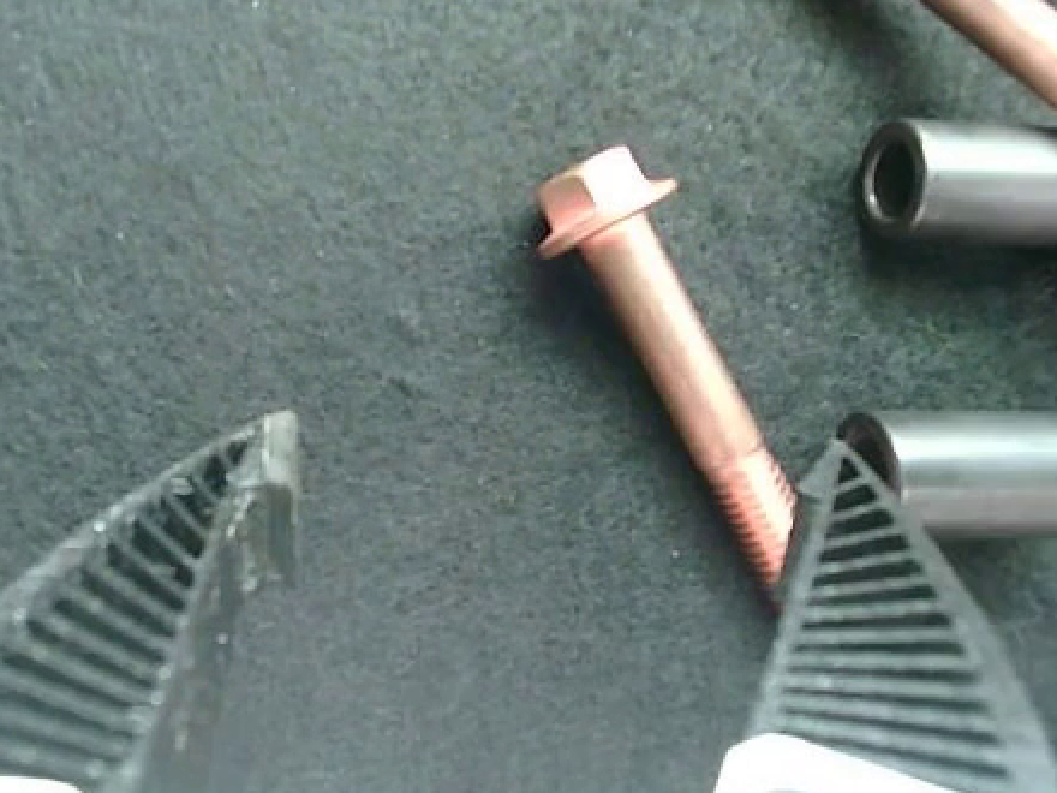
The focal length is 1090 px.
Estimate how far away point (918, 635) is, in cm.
9.3
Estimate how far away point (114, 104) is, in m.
0.159
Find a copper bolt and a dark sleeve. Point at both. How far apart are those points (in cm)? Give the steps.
Copper bolt: pixel (664, 354), depth ≈ 15.1 cm
Dark sleeve: pixel (1002, 469), depth ≈ 14.5 cm
Gap across the image ≈ 4.6 cm
Depth gap = 15.1 − 14.5 = 0.6 cm
Total distance = √(gap across the image² + depth gap²) = √(4.6² + 0.6²) = 4.6 cm
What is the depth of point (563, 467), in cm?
15.6
